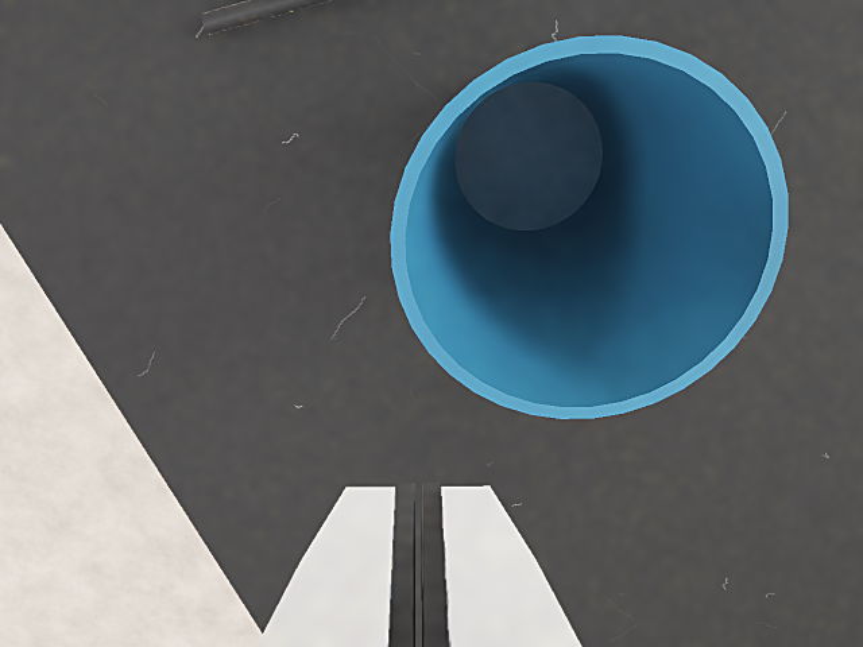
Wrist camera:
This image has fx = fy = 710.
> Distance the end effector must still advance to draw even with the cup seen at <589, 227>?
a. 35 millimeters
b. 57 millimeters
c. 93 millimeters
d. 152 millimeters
d. 152 millimeters
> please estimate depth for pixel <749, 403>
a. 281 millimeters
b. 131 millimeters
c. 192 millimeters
a. 281 millimeters
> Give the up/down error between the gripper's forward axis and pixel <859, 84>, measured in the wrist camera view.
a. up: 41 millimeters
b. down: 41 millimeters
a. up: 41 millimeters
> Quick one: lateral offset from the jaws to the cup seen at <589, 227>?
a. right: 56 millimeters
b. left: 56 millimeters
a. right: 56 millimeters
